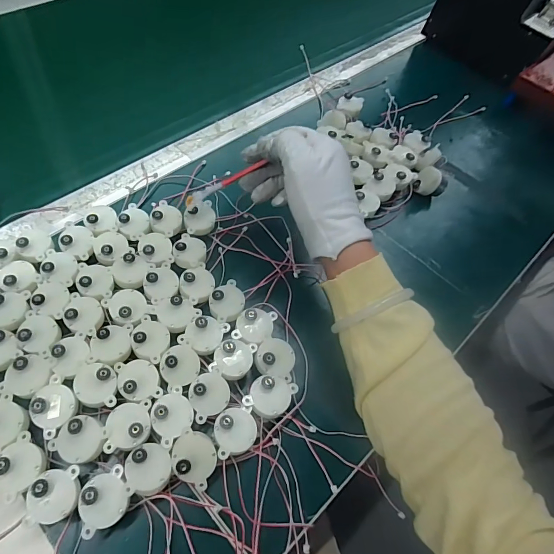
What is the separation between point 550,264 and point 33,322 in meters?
0.736

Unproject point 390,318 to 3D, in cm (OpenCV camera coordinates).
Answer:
(8.3, 3.2, 30.1)

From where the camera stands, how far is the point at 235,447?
0.274 metres

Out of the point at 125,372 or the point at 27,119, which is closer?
the point at 125,372

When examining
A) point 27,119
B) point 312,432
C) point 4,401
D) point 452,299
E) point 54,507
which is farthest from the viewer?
point 27,119

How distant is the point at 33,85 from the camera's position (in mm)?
701

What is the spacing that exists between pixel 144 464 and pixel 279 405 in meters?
0.108

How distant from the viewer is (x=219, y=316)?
1.059ft

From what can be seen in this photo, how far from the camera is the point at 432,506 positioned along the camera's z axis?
0.276 metres

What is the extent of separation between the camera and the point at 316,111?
0.543 m

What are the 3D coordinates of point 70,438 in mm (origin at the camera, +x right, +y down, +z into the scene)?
(-150, 116, 250)

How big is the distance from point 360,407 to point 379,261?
0.118m

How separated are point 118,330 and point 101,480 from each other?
4.39 inches

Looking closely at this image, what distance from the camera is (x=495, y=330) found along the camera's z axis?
2.271 feet

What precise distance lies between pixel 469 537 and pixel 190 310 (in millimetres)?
247

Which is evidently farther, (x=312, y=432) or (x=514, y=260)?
(x=514, y=260)

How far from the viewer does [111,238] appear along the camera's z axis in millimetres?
342

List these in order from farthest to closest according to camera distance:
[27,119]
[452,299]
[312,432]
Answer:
[27,119] > [452,299] > [312,432]

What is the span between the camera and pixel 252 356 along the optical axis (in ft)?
1.026

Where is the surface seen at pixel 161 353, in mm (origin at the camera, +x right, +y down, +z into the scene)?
(-95, 63, 293)

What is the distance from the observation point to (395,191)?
0.456 m

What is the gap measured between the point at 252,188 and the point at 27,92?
25.94 inches

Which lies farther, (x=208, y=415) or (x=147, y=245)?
(x=147, y=245)
